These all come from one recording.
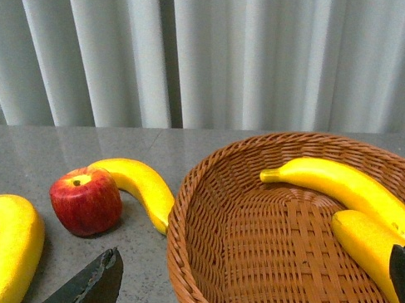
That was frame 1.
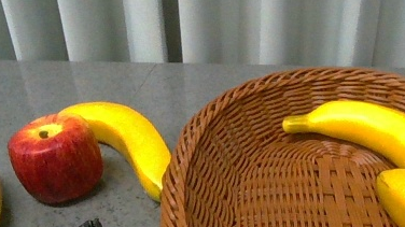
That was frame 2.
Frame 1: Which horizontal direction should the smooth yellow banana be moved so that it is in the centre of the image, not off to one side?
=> left
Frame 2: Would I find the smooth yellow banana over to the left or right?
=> right
